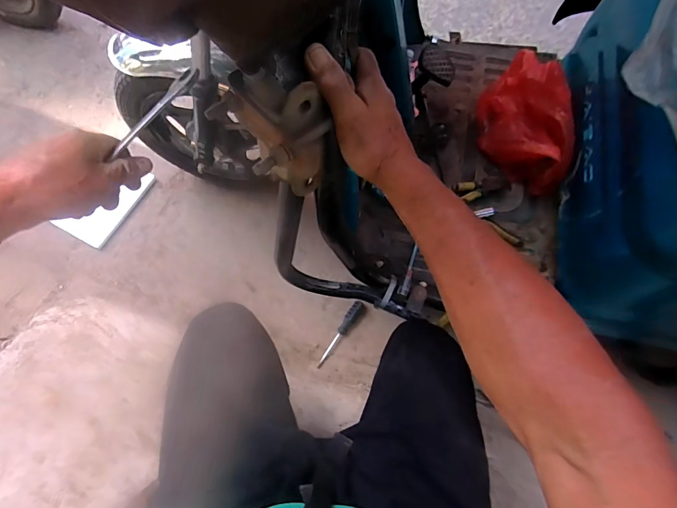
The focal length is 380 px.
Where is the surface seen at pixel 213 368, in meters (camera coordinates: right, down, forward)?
(-0.195, 0.178, 0.597)

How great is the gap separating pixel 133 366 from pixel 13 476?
0.285 meters

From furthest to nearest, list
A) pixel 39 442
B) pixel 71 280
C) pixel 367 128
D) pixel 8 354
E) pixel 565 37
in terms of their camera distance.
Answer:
pixel 565 37 > pixel 71 280 > pixel 8 354 > pixel 39 442 > pixel 367 128

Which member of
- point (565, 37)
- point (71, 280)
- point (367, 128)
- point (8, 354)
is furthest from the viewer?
point (565, 37)

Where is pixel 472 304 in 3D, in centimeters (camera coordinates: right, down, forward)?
(10.2, 3.9, 29.1)

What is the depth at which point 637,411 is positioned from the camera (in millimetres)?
229

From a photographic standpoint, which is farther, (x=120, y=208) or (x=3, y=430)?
(x=120, y=208)

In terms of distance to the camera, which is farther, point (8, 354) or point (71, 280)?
point (71, 280)

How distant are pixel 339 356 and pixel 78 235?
2.647 feet

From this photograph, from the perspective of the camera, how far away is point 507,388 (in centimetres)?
26.5

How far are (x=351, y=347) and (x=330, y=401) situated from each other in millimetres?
140

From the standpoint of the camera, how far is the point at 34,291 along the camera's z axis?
1036 millimetres

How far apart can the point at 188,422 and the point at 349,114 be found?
0.487 metres

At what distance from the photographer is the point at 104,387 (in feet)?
2.875

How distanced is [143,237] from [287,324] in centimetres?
51.2

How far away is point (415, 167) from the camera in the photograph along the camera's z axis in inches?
13.24

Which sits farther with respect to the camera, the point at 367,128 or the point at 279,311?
the point at 279,311

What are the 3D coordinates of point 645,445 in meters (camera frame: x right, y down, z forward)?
(0.175, 0.109, 0.218)

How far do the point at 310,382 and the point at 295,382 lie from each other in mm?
37

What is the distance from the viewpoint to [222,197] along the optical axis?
1158mm

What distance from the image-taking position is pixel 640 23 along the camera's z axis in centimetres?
58.3

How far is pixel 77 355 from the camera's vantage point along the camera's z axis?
0.914 metres

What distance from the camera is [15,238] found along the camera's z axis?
1.064 m
